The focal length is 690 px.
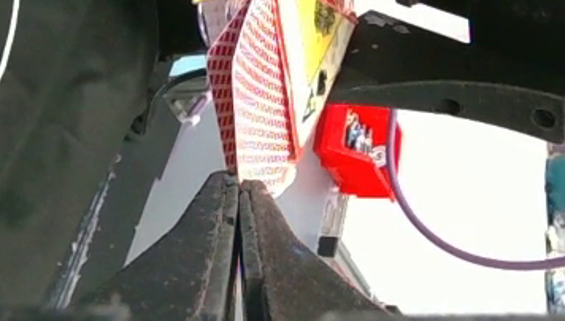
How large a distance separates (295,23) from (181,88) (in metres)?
0.449

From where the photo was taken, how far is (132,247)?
0.577 meters

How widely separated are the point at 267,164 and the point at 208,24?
0.043 metres

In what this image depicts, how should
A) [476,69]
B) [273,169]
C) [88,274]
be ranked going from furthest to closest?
[88,274], [476,69], [273,169]

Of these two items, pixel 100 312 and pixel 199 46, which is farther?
pixel 199 46

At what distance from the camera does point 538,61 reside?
23.6 cm

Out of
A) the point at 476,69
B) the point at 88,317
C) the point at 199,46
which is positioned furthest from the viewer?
the point at 199,46

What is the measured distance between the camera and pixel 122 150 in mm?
563

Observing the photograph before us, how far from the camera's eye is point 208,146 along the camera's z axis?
2.267 feet

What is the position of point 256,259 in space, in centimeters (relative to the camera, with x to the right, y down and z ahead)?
(-0.4, 1.3, 9.5)

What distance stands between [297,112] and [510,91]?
7.5 cm

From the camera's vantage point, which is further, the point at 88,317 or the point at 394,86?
the point at 394,86

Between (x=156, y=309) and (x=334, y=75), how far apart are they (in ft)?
0.575

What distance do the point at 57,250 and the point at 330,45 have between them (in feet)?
1.075

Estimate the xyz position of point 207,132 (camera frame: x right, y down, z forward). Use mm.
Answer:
(-77, -29, 691)

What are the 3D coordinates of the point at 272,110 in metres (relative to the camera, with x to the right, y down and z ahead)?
(-0.003, -0.014, 0.192)

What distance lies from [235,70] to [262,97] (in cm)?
1.9

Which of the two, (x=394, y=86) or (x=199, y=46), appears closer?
(x=394, y=86)

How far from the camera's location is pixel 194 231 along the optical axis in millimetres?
107

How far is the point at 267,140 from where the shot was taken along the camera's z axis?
19.1 cm

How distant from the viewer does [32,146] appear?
469 millimetres

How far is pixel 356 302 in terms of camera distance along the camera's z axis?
0.266ft

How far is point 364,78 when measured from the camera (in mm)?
247
